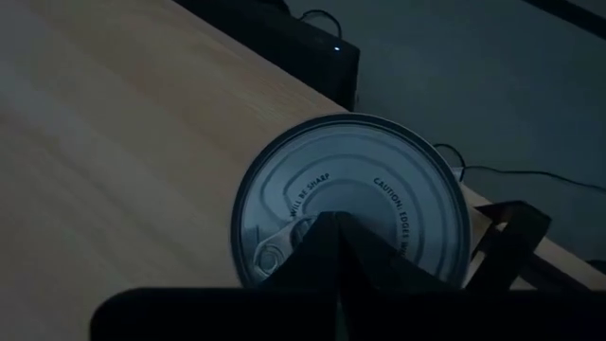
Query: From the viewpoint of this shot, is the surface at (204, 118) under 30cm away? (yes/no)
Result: yes
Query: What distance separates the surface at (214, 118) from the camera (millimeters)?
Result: 160mm
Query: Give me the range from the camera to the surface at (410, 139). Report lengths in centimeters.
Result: 11.8cm
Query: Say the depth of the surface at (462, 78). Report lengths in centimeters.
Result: 101.3cm
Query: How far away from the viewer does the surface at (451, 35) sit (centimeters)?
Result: 104.6cm
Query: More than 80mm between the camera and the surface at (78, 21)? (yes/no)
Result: yes
